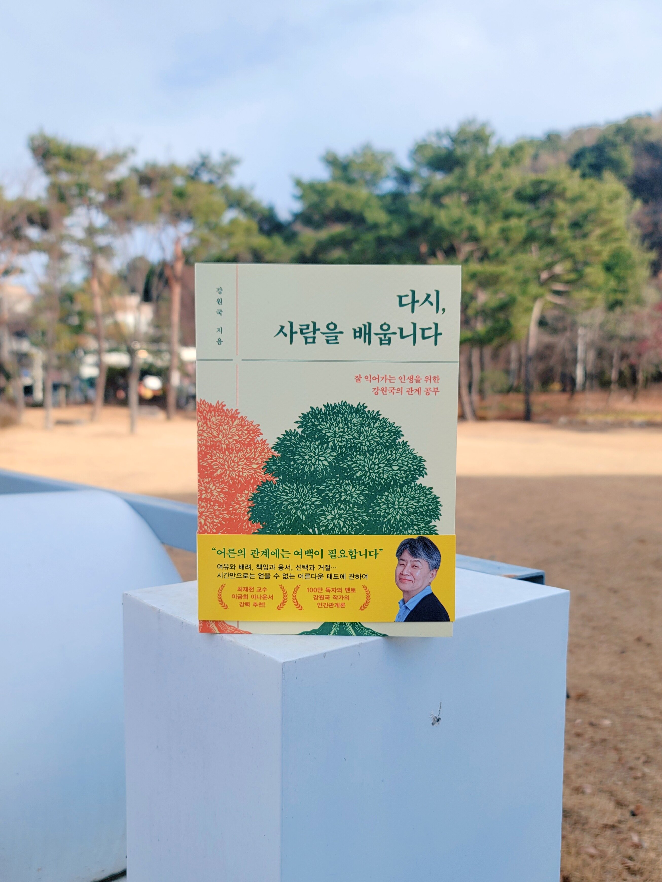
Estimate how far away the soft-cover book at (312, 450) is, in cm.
36.5
